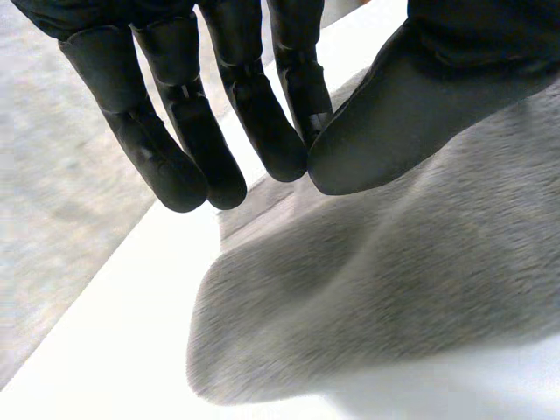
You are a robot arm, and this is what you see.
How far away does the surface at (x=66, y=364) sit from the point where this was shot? 42.2 cm.
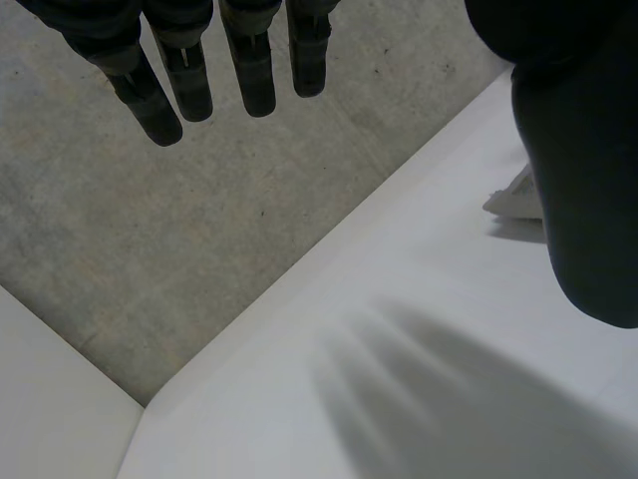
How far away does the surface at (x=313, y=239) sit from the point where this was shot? 67.1 cm.
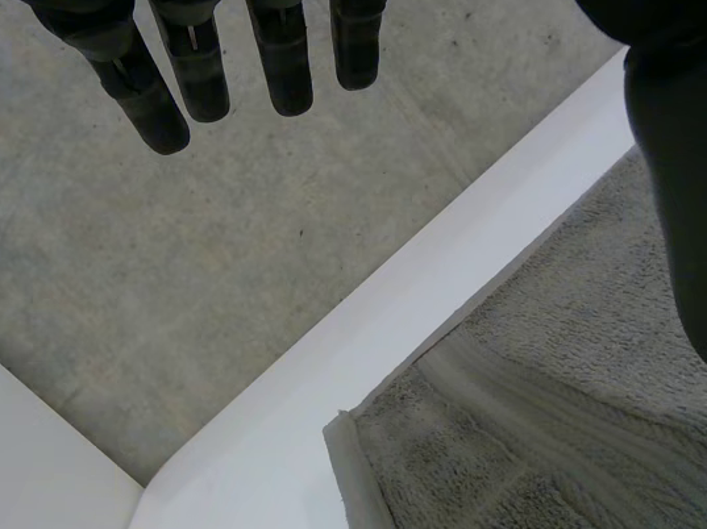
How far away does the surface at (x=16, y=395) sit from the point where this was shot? 56.5 cm.
